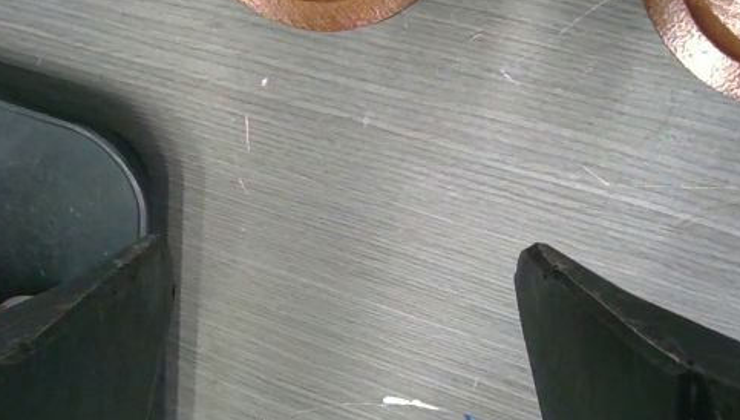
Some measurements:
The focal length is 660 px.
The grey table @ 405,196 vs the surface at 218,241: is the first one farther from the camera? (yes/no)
No

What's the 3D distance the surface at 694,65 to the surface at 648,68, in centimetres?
~1.6cm

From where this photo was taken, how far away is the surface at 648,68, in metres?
~0.214m

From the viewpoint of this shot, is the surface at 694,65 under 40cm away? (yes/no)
Yes

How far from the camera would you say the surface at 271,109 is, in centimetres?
~26.6cm

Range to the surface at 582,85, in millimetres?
~223mm

